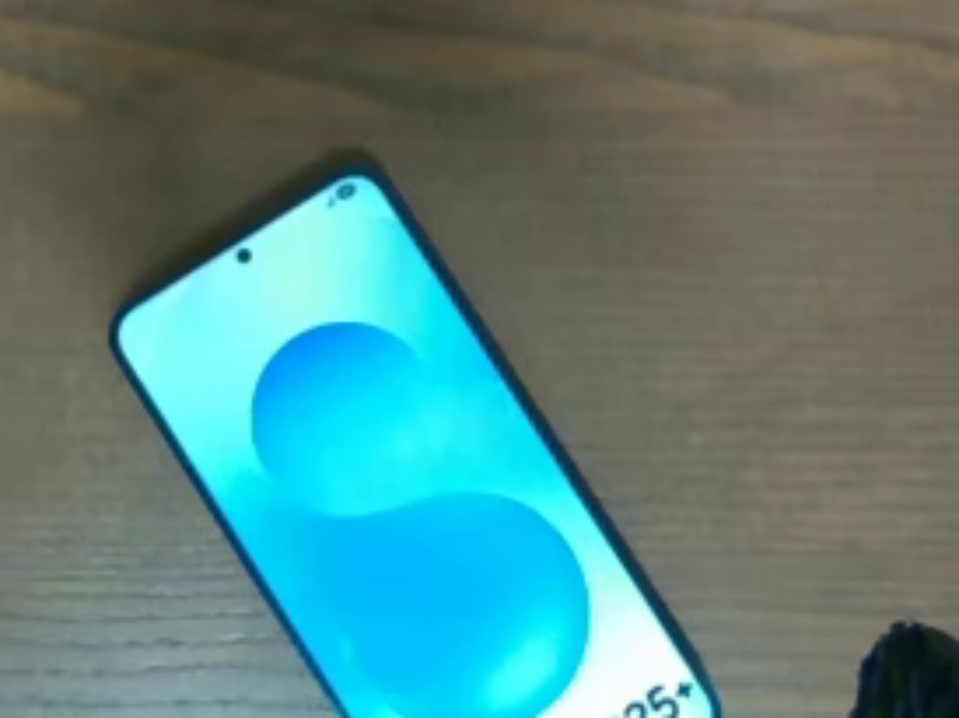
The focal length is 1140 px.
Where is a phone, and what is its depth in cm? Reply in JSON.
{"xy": [467, 604], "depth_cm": 25.9}
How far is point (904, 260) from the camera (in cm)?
28.4
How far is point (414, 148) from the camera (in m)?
0.280
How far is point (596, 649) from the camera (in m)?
0.258
